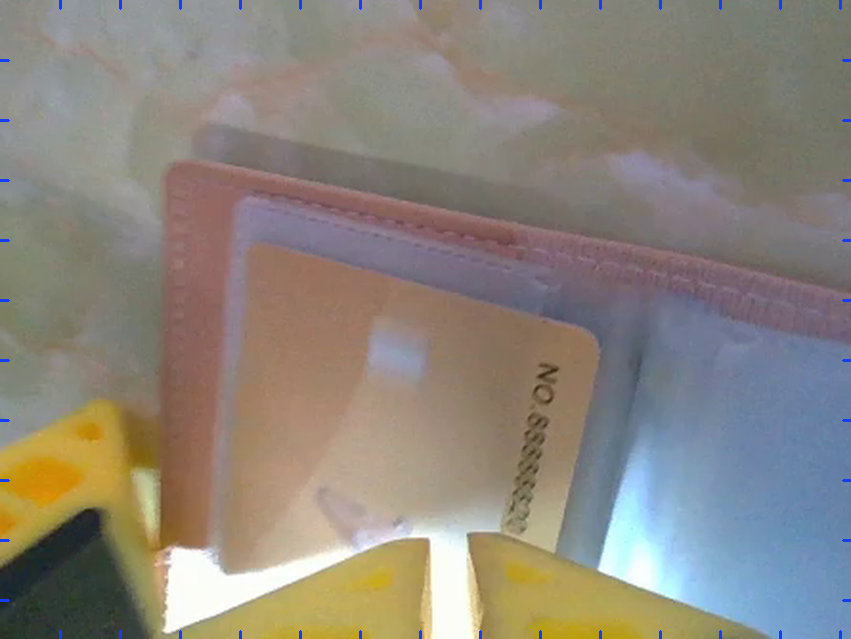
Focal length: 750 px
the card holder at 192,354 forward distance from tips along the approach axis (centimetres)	4.0
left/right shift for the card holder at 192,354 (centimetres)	4.3 to the left
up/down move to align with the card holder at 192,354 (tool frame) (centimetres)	0.7 up
